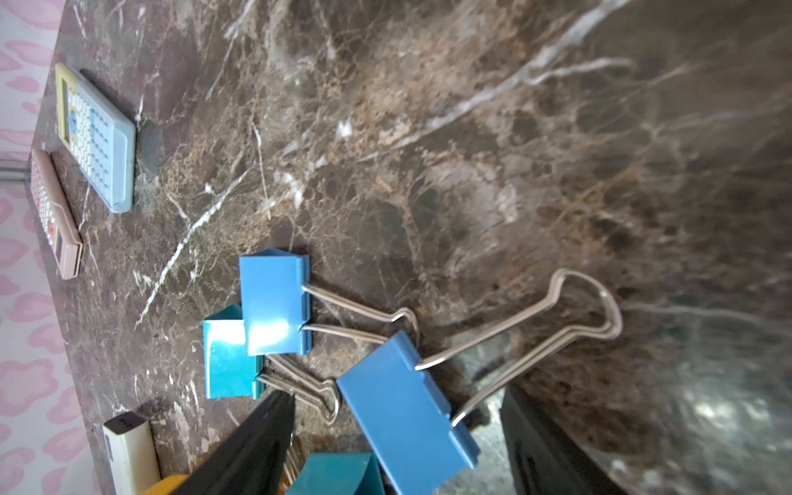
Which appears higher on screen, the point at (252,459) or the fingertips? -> the fingertips
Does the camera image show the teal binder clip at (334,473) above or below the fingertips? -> below
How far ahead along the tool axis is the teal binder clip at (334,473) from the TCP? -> 0.017 metres
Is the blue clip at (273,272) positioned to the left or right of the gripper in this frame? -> left
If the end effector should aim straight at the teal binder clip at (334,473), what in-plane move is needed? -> 0.031 metres left, 0.073 metres down
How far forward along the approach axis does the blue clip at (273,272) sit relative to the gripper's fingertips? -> 0.059 metres
